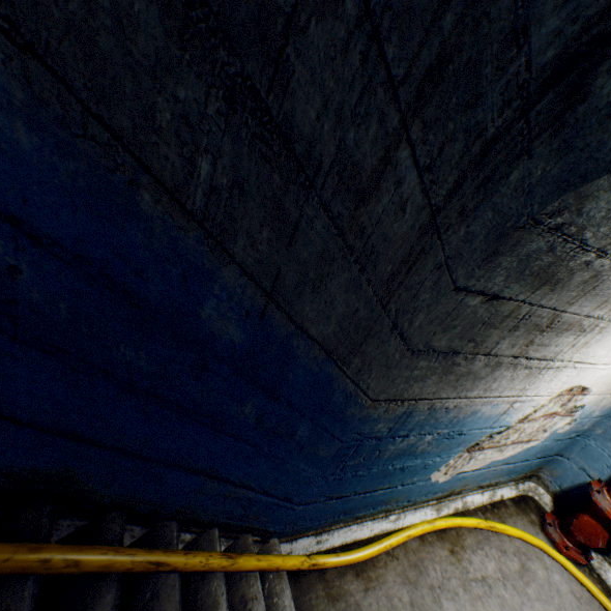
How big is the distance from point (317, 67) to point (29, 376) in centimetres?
106

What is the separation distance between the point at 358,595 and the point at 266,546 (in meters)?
0.79

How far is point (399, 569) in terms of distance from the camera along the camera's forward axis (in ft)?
8.44

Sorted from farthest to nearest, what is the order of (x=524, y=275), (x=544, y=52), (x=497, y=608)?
(x=497, y=608), (x=524, y=275), (x=544, y=52)

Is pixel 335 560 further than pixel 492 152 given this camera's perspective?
Yes

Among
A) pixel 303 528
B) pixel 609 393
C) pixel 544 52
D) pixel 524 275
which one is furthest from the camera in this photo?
pixel 609 393

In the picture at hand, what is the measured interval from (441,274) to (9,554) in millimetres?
1650

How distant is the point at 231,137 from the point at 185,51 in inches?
6.3

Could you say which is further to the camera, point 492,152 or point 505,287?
point 505,287

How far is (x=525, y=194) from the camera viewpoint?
975mm

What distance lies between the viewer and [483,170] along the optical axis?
926 millimetres

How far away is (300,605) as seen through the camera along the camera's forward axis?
2.15 meters

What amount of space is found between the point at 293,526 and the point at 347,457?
0.80 m

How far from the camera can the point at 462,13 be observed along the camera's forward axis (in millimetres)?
674

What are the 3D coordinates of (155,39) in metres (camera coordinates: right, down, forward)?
(-0.26, -0.47, 0.59)

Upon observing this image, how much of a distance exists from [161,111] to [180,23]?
0.49 feet

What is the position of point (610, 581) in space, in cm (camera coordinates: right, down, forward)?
(293, 265, 314)

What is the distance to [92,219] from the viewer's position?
0.73 m

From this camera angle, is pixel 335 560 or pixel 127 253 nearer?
pixel 127 253

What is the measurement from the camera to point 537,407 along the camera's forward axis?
2437mm

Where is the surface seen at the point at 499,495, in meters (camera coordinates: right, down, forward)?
(2.08, 2.03, 3.51)

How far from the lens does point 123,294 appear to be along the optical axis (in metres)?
0.86

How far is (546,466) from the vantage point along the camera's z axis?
3670mm
